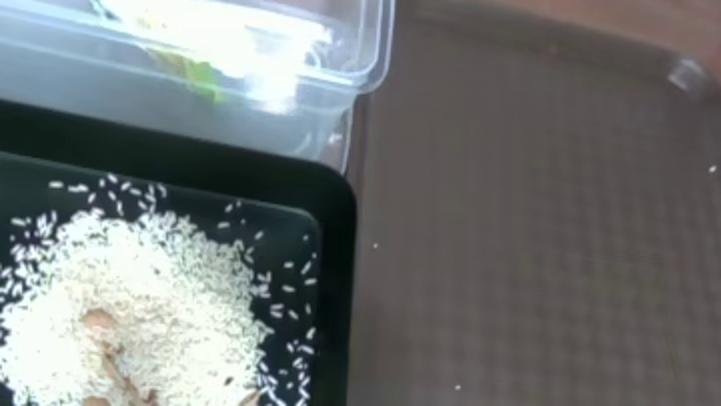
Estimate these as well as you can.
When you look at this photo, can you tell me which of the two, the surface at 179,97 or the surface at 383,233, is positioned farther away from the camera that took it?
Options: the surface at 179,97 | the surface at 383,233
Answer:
the surface at 383,233
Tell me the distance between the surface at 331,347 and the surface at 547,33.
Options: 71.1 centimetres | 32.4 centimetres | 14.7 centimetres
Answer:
32.4 centimetres
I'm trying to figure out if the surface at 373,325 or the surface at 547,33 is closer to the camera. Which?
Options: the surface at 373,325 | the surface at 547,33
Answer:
the surface at 373,325
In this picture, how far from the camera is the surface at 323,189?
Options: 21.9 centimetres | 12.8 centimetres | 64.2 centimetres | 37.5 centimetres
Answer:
37.5 centimetres
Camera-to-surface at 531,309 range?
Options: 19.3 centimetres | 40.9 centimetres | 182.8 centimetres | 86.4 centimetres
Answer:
40.9 centimetres
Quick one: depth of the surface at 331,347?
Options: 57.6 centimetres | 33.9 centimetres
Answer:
33.9 centimetres
